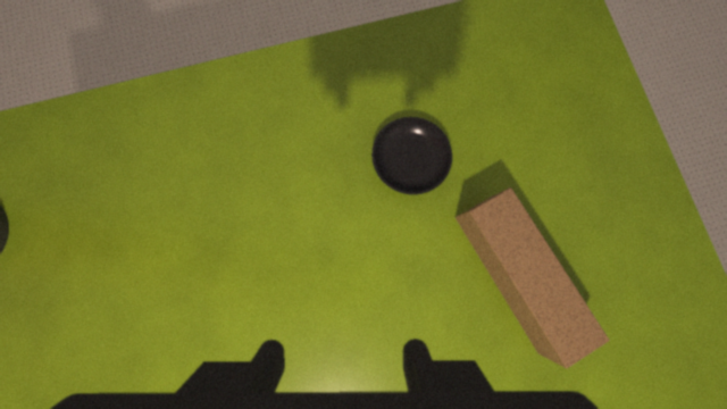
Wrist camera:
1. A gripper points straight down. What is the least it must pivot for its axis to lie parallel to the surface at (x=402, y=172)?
~89 degrees
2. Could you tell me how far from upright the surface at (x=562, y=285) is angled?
~90 degrees
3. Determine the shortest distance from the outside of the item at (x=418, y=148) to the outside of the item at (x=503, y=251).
~0.04 m
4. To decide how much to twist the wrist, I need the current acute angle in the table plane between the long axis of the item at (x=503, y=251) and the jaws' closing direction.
~61 degrees
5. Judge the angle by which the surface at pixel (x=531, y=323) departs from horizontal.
~90 degrees
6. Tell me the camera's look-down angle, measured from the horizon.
~81 degrees
